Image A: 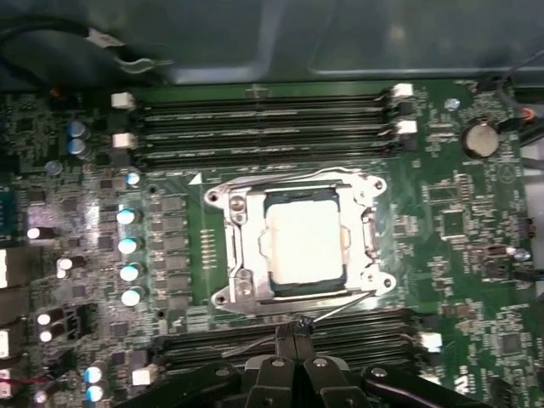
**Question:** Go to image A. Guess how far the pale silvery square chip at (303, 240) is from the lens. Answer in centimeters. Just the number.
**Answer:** 18.2

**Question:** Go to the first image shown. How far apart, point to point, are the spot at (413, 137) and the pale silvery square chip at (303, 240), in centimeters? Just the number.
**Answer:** 8.2

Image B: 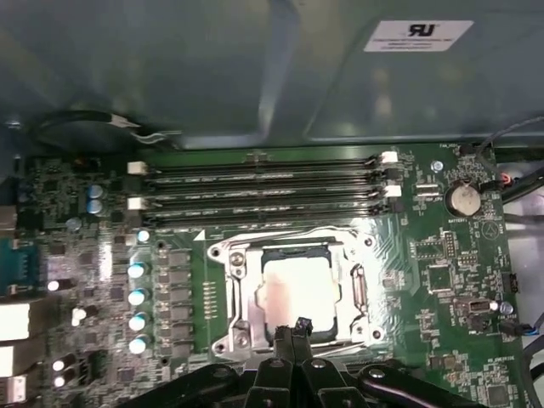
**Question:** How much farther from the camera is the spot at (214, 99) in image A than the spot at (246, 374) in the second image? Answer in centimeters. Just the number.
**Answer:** 7.9

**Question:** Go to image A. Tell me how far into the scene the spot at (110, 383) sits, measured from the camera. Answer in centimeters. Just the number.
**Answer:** 17.4

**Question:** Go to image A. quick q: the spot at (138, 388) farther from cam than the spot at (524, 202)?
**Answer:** Nope.

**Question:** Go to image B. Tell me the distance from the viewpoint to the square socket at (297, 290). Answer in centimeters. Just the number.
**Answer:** 19.7

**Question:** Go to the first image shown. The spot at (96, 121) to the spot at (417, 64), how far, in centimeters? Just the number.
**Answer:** 18.1

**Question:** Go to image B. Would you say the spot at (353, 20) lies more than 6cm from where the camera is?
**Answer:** Yep.

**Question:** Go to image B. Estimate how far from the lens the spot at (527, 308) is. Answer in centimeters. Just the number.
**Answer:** 23.1

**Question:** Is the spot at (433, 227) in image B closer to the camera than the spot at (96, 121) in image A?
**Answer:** Nope.

